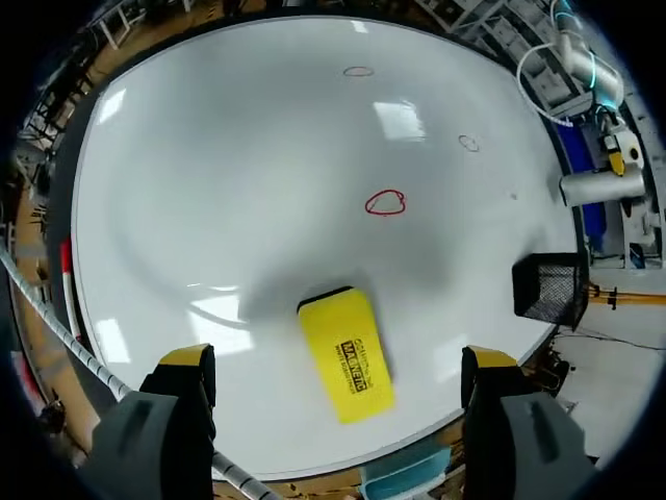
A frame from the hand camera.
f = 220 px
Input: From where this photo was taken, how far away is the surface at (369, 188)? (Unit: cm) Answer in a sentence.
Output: The surface at (369, 188) lies at roughly 17.6cm from the camera.
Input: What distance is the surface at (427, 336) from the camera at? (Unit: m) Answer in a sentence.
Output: The surface at (427, 336) has a depth from the camera of 0.183m.
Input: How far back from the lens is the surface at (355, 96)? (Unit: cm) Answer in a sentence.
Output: The distance from the camera to the surface at (355, 96) is 17.8cm.
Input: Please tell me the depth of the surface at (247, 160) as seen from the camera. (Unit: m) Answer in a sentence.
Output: Relative to the camera, the surface at (247, 160) sits at a depth of 0.156m.
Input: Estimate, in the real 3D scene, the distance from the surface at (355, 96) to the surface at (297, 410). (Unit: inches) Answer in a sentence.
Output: The surface at (355, 96) and the surface at (297, 410) are 11.9in apart.
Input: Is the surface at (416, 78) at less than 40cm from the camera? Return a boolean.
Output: True
